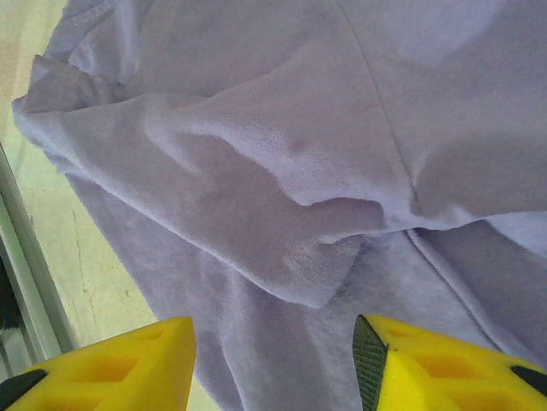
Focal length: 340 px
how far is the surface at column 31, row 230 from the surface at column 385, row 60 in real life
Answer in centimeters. Roughly 25.2 centimeters.
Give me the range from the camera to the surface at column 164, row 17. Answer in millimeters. It's about 193 millimeters away.
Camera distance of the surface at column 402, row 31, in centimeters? The depth is 13.2 centimeters.
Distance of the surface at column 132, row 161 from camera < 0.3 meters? yes
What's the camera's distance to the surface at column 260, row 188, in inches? Around 5.0 inches.
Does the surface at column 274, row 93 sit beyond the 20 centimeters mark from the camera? no
